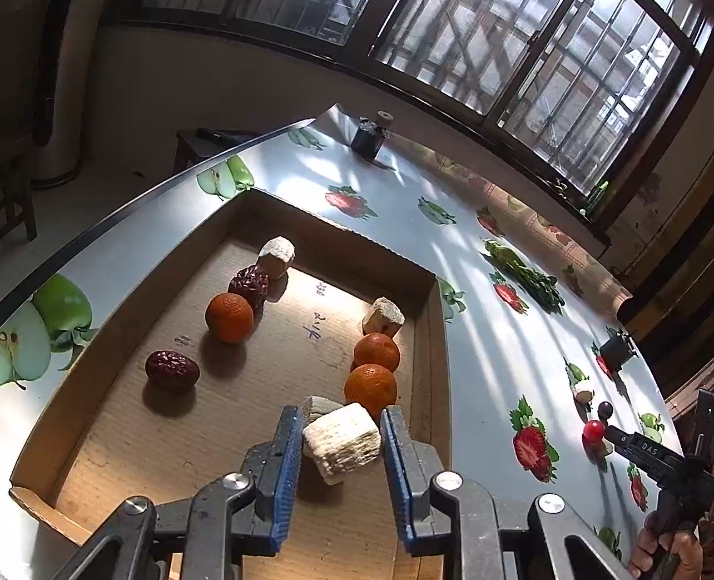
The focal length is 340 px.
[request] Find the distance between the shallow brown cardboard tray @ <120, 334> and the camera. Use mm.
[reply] 159 mm.
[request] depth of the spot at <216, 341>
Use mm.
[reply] 209 mm.
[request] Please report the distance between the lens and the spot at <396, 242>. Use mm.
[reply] 426 mm.
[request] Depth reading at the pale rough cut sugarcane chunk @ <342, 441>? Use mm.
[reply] 103 mm.
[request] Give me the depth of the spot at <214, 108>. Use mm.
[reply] 1244 mm.
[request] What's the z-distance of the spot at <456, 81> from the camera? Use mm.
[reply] 1199 mm.
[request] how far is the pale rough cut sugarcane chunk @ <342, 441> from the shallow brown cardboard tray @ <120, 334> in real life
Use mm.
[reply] 143 mm.
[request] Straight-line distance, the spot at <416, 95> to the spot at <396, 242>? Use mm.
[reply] 1121 mm.
